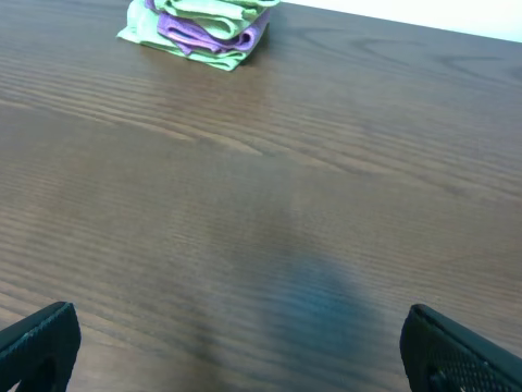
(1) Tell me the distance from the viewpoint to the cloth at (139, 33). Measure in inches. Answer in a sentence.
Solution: I'd estimate 16.1 inches.
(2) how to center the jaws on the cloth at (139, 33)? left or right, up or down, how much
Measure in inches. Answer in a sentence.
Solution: Go 4.5 inches to the left and 2.5 inches up.
